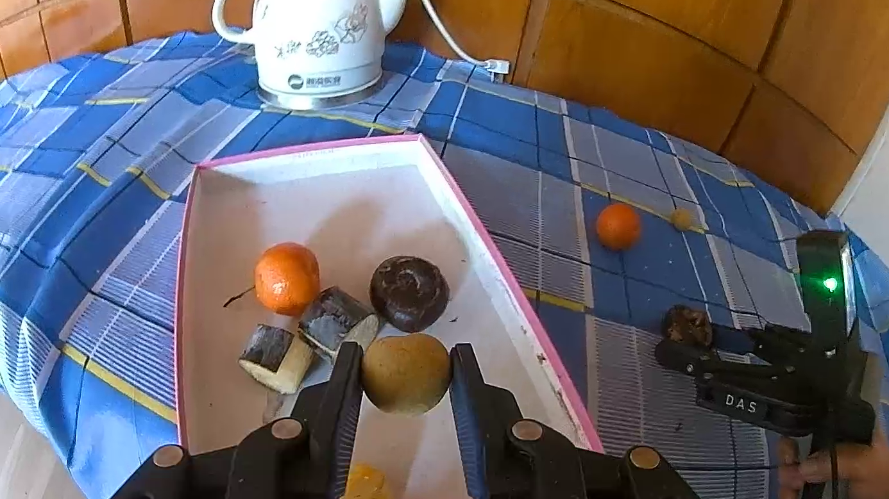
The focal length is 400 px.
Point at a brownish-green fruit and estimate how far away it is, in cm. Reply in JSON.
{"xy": [405, 373], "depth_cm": 10.4}
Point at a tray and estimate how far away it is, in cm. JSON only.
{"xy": [467, 218], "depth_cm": 26.1}
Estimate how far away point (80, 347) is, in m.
0.187
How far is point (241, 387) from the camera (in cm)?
19.1
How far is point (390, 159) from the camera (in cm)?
32.3
